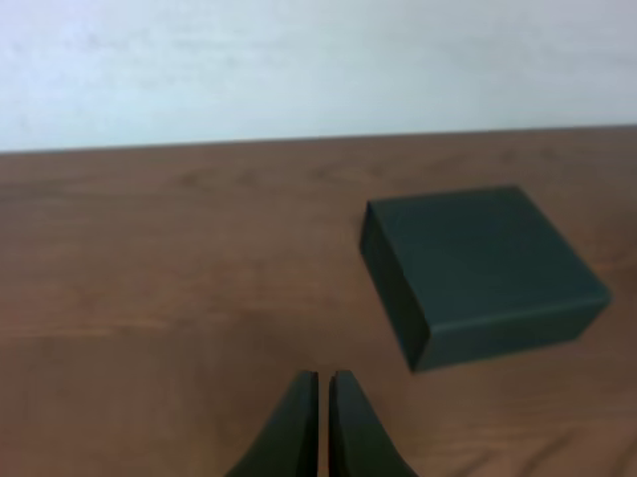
The z-distance from the camera to the surface at (170, 217) is 58 centimetres.
The surface at (608, 113) lies at a distance from the surface at (356, 206) of about 62 centimetres.
Depth comparison of the surface at (608, 113) and the surface at (356, 206): the farther is the surface at (608, 113).
The surface at (150, 35) is farther from the camera than the surface at (43, 304) by 15 centimetres.
Between the surface at (636, 424) and the surface at (319, 240), the one that lies farther from the camera is the surface at (319, 240).
Straight-line distance, the surface at (170, 217) to the surface at (319, 240): 20 centimetres.
